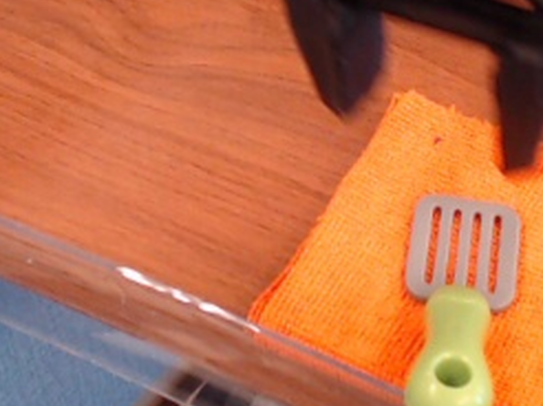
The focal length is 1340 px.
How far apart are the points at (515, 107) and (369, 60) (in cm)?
6.1
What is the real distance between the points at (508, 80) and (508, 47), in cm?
0.9
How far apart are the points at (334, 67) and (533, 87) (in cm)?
6.3
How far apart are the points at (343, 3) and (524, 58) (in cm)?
5.6
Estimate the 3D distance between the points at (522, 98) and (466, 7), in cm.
2.7
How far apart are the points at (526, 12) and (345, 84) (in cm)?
6.3
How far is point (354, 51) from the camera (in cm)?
37.6
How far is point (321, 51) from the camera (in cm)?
36.7
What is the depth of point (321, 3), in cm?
35.2
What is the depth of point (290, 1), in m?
0.36
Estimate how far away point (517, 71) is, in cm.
32.9
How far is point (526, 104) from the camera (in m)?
0.34
